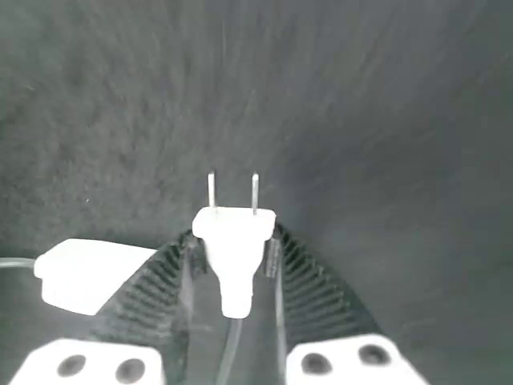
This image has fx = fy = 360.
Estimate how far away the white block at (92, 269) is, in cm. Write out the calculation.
True span ≈ 3.4 cm
Edges: (85, 314), (98, 241)
Span in pixels = √((98 - 85)² + (314 - 241)²) = 74 px
Depth = focal length · true span / span in pixels = 360 · 3.4 / 74 = 16.5 cm
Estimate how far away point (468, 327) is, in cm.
17.9
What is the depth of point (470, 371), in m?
0.186
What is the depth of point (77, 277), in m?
0.161
